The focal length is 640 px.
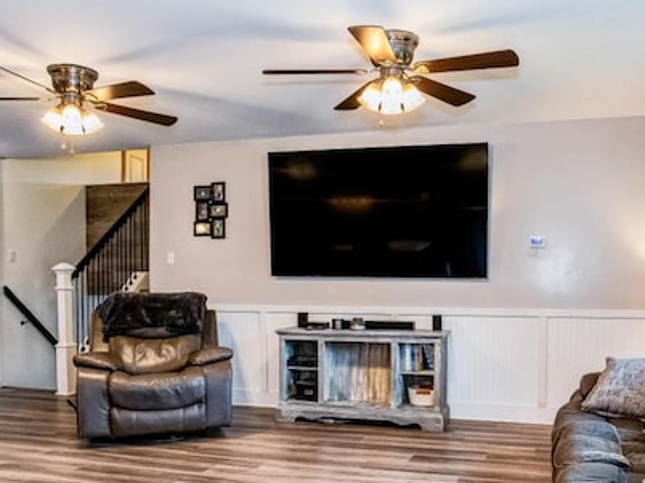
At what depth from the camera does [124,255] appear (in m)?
7.20

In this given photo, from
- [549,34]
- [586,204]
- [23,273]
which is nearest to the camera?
[549,34]

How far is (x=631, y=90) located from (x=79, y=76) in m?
3.33

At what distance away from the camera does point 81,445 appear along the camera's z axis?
441cm

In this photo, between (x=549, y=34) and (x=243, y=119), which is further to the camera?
(x=243, y=119)

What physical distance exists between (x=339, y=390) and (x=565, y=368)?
1.78 metres

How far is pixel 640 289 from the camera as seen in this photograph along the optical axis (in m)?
4.55

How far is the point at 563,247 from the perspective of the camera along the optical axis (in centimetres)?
476

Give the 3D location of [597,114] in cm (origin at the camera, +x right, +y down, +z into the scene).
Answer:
(204, -93, 464)

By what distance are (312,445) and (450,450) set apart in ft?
3.06

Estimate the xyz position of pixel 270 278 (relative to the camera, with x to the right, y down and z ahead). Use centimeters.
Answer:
(-45, 33, 561)

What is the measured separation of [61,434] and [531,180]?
4.02 meters

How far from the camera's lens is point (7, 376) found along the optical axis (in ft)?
22.5

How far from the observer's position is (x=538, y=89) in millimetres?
4043

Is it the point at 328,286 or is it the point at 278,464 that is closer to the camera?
the point at 278,464

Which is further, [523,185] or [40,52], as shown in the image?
[523,185]

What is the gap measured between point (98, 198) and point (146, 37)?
4656 millimetres

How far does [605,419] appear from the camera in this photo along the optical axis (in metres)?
2.98

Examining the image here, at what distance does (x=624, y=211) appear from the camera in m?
4.62

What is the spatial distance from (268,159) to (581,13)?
3.15 metres

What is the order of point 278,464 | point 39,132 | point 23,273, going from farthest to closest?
point 23,273 → point 39,132 → point 278,464

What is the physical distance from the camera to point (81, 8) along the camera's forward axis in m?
3.02

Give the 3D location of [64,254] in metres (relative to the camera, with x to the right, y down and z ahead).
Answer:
(-2.89, 0.16, 7.47)
